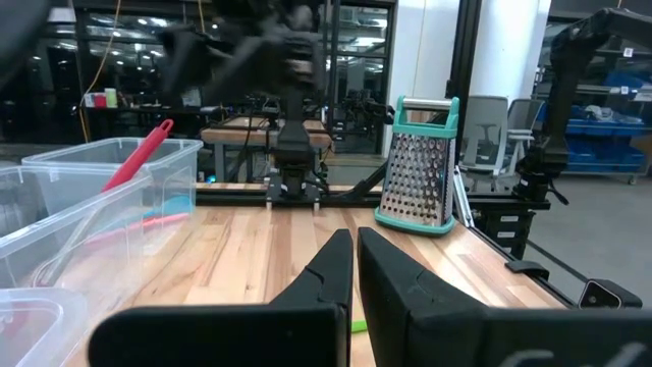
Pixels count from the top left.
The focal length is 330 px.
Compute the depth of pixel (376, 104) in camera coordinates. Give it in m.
2.00 m

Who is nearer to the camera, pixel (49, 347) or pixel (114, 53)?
pixel (49, 347)

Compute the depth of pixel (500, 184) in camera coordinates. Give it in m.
3.05 m

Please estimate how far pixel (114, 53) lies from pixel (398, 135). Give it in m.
4.93 m

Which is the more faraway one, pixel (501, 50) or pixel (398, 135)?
pixel (501, 50)

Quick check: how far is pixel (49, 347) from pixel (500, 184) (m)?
3.39 m

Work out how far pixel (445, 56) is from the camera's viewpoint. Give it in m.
4.45 m

